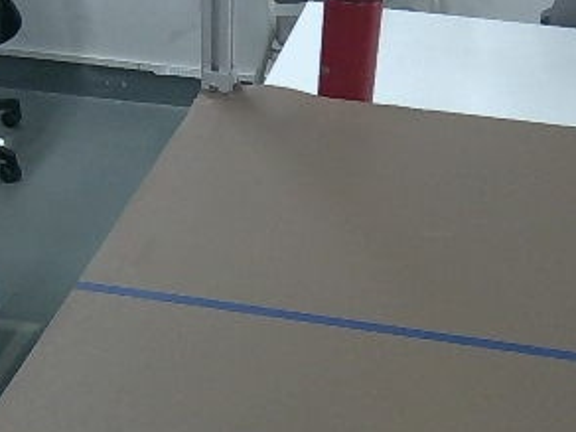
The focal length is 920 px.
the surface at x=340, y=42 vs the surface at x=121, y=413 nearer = the surface at x=121, y=413
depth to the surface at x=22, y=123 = 111 inches
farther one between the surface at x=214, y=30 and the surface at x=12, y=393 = the surface at x=214, y=30
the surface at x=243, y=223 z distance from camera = 29 inches
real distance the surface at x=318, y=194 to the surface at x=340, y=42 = 11 inches
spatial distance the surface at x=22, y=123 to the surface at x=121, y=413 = 95 inches
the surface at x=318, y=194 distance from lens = 31 inches
